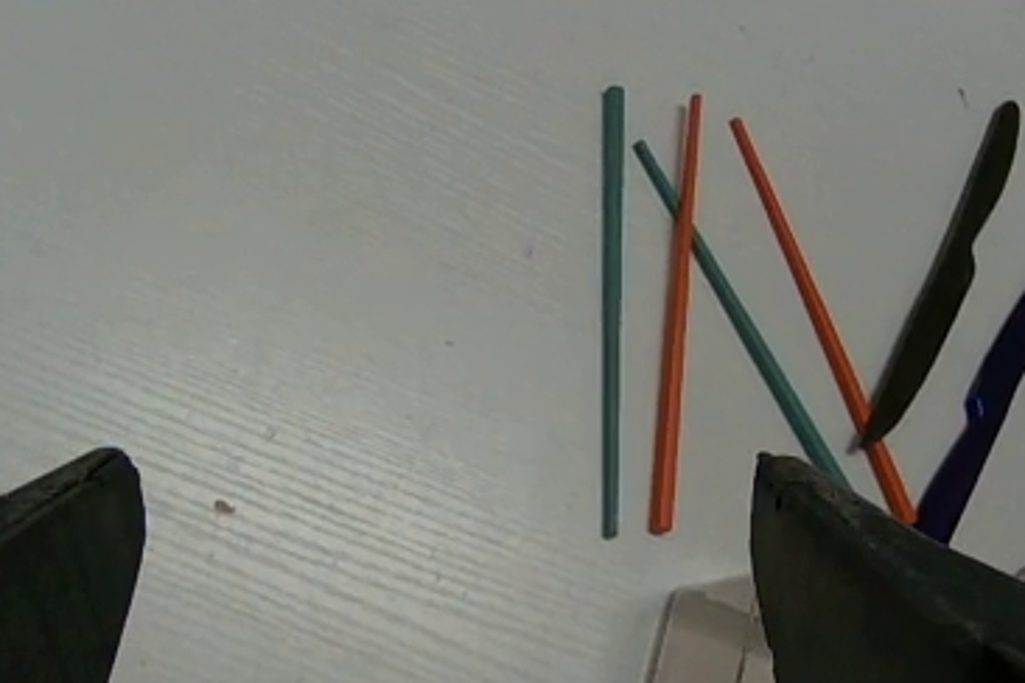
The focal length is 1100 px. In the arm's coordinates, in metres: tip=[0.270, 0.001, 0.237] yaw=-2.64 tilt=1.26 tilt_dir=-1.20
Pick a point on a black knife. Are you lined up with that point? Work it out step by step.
Black knife: pixel (953, 272)
Spot straight below the gripper: (201, 633)
Gap right in the picture ~ 0.316 m
Gap up in the picture ~ 0.171 m
Picture right, in the arm's axes = (cos(yaw), sin(yaw)) = (cos(-2.64), sin(-2.64)) = (-0.877, -0.481)
Picture up, in the arm's axes = (-sin(yaw), cos(yaw)) = (0.481, -0.877)
Move = gap right * picture right + gap up * picture up = 0.316 * (-0.877, -0.481) + 0.171 * (0.481, -0.877) = (-0.195, -0.302) m
Target = tip + move = (0.270, 0.001) + (-0.195, -0.302) = (0.075, -0.301) m
Length of the move = sqrt((-0.195)**2 + (-0.302)**2) = 0.359 m
Lined up (within 0.02 m)? 0.359 >= 0.02, so no
